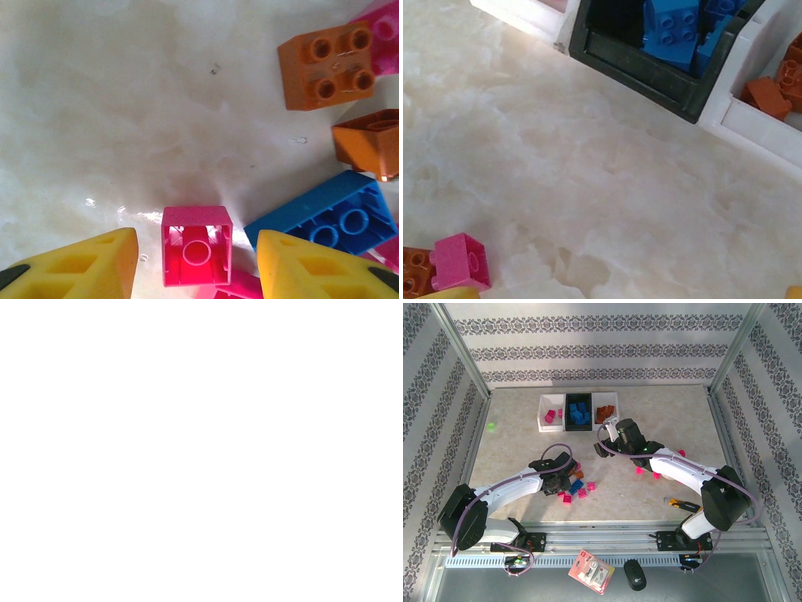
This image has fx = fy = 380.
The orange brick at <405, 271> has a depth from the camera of 0.244 m.
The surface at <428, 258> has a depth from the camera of 0.246 m.
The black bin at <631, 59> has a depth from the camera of 0.280 m.
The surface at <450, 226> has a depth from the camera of 0.278 m.
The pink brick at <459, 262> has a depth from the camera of 0.231 m.
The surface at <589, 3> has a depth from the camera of 0.284 m.
